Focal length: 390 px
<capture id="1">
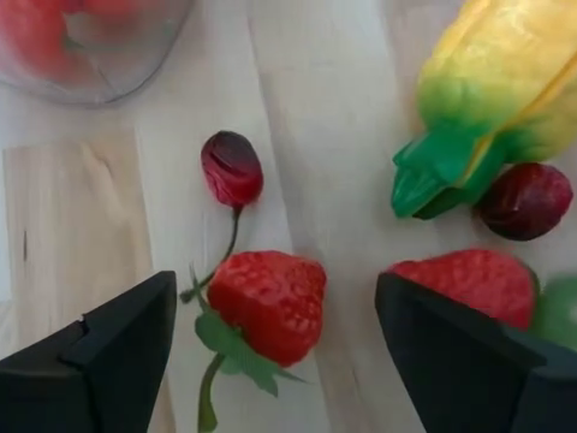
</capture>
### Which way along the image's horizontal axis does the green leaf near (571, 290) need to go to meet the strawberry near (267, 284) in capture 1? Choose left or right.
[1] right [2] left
2

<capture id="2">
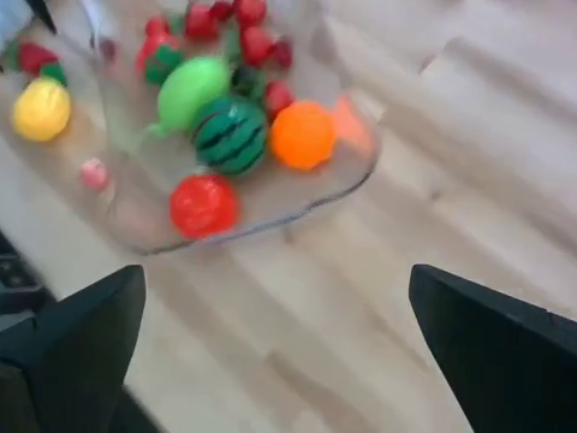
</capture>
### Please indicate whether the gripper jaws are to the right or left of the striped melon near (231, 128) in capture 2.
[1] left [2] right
2

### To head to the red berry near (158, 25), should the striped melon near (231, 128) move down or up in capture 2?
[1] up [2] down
1

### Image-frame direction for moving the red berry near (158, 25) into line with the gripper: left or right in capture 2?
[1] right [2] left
1

